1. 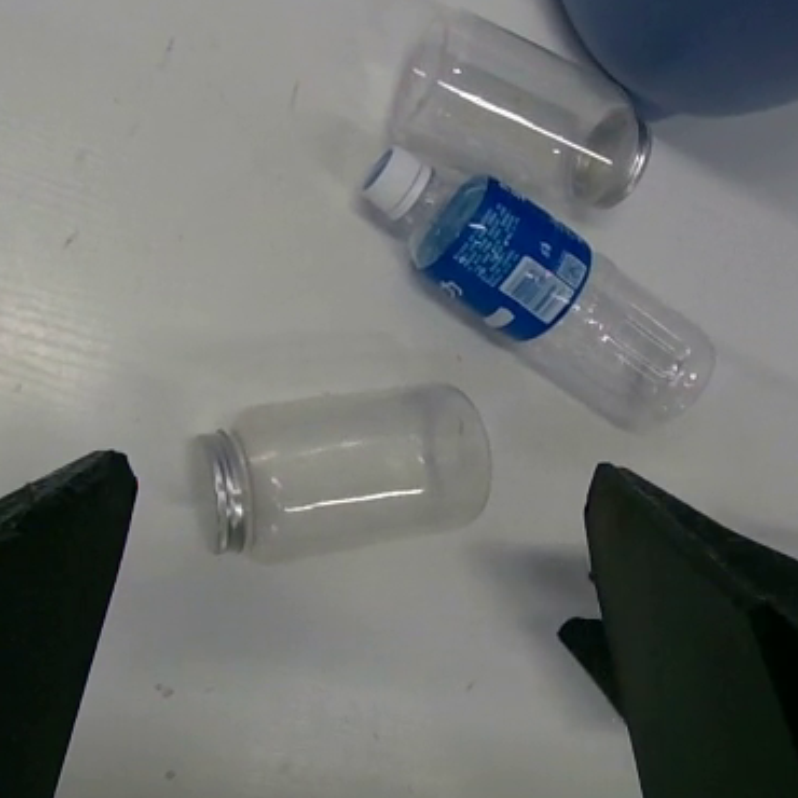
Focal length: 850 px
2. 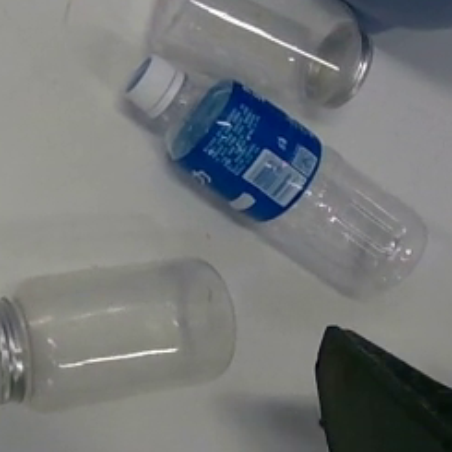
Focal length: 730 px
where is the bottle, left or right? right
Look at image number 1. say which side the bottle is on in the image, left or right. right
